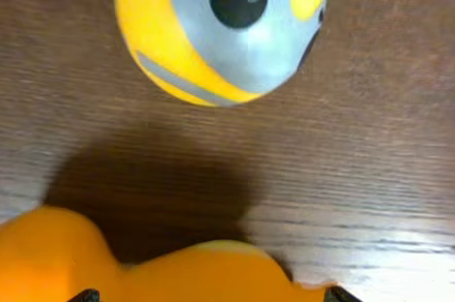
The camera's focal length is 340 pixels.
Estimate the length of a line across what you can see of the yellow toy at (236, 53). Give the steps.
Actual size: about 4.8 cm
Edge pixels: (131, 53), (307, 53)
Size in pixels = 307 - 131 = 176 px
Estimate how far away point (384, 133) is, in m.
0.140
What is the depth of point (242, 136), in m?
0.142
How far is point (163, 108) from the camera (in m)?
0.139
